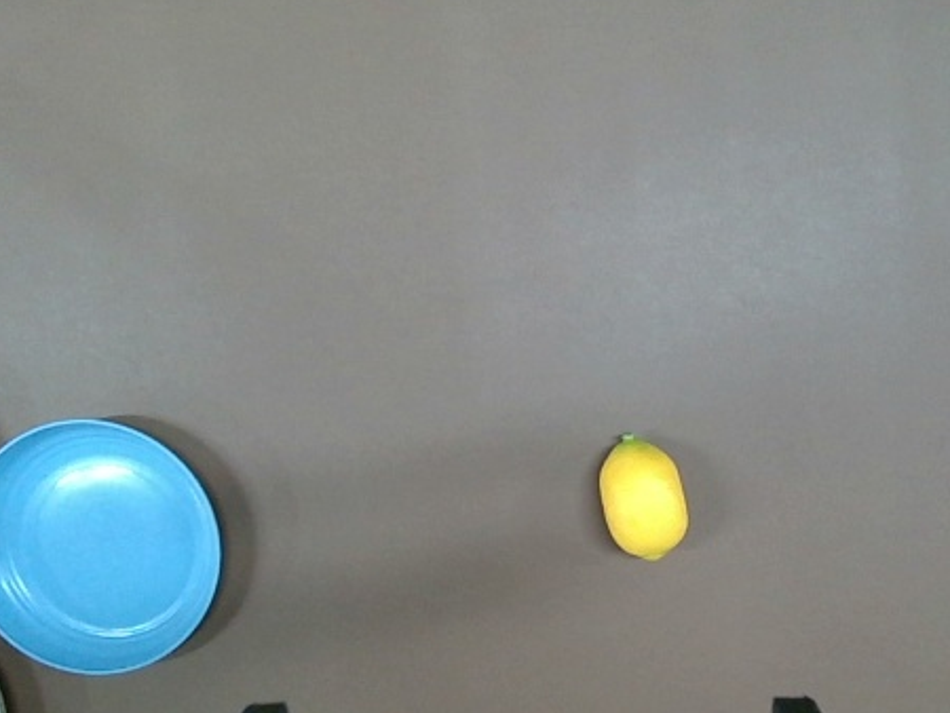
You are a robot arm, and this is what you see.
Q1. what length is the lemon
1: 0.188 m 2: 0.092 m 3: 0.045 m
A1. 2

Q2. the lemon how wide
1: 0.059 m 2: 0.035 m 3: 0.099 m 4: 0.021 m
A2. 1

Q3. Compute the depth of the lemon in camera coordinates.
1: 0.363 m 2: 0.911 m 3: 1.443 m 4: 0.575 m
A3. 4

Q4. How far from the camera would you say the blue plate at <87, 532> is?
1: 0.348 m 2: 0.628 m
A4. 2

